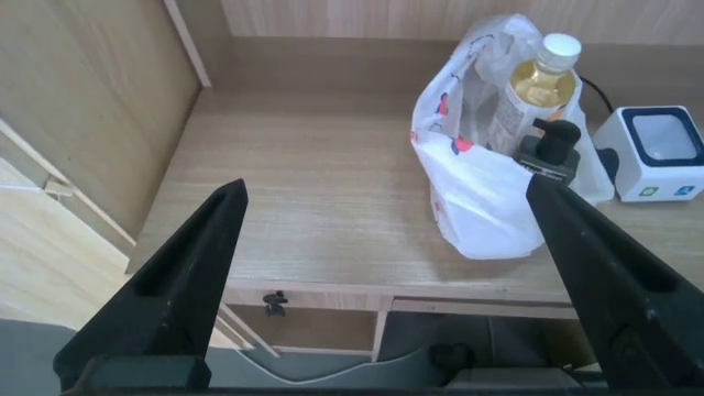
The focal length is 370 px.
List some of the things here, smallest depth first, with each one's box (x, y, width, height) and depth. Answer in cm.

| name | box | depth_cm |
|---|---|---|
| white plastic bag | [411, 14, 203, 246] | 37.7 |
| clear plastic bottle | [488, 33, 93, 122] | 39.0 |
| white electronic device | [592, 106, 112, 96] | 44.6 |

